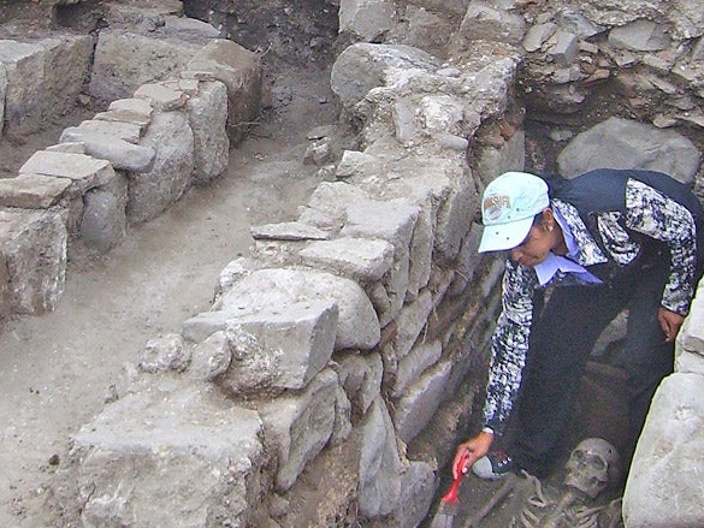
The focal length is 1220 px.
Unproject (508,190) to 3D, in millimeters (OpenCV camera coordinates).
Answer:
(589, -276, 4662)

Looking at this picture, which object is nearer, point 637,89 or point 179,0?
point 637,89

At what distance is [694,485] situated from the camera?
348 cm

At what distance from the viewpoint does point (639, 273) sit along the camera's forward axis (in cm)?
532

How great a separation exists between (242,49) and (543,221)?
2.53 m

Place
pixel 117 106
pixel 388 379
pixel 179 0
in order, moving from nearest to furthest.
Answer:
pixel 388 379 → pixel 117 106 → pixel 179 0

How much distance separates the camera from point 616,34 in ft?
19.7

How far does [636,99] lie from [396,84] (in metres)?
1.20

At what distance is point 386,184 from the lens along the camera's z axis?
5.18 m

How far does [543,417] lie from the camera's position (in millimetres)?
5346

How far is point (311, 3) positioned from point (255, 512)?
14.6ft

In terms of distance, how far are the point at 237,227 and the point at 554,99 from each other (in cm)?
175

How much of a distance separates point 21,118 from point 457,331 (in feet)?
8.05

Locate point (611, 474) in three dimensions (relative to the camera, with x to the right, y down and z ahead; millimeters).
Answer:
(1097, 892, 5216)

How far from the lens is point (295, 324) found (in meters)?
3.90

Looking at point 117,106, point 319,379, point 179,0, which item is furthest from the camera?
point 179,0

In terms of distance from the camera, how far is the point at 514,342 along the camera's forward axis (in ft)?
16.6

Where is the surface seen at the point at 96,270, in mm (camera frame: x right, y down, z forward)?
(-1087, 25, 5148)

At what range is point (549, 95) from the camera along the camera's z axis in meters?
6.19

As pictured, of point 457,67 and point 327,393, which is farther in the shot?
point 457,67

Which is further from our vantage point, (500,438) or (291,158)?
(291,158)

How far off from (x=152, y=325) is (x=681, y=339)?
203 cm

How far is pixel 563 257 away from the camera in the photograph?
489 centimetres
